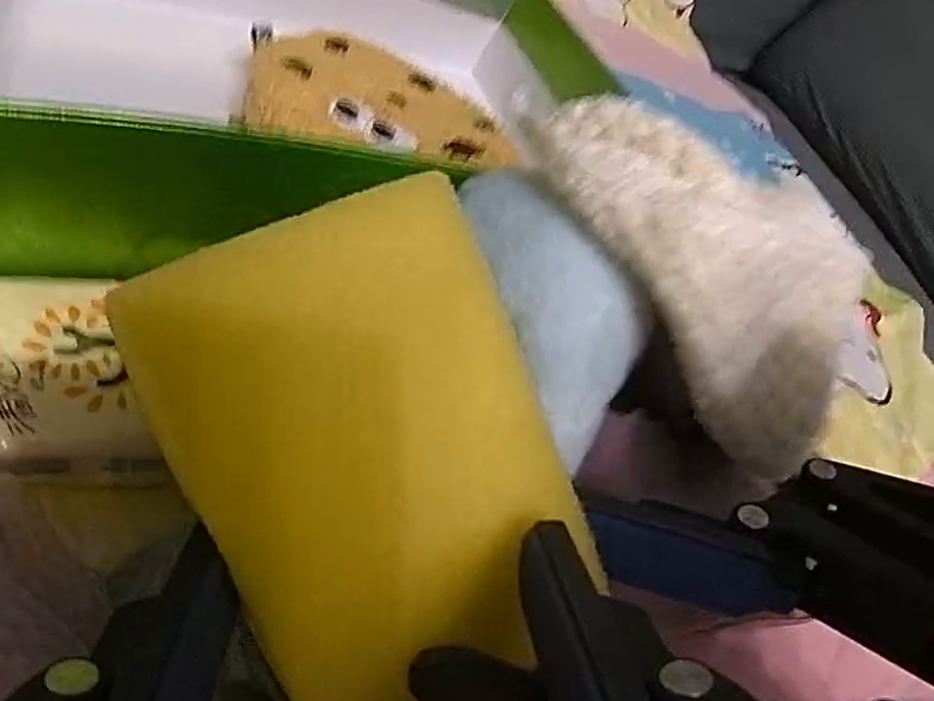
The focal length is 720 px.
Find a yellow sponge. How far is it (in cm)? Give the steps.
Position in the image: (341, 413)
Opposite edges: (216, 541), (536, 397)
Span in the image = √((536 − 216)² + (541 − 397)²) = 351 px
Physical span ≈ 5.8 cm
Distance from the camera = focal length × physical span ÷ span in the image = 720 × 5.8 ÷ 351 = 11.9 cm
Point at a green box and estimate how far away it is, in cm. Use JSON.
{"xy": [154, 178], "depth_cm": 16.2}
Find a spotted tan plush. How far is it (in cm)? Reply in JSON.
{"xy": [365, 96], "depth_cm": 27.6}
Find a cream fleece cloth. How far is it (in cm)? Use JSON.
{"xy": [716, 284], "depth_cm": 13.8}
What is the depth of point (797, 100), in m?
0.774
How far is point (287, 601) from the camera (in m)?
0.106
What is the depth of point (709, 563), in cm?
12.7
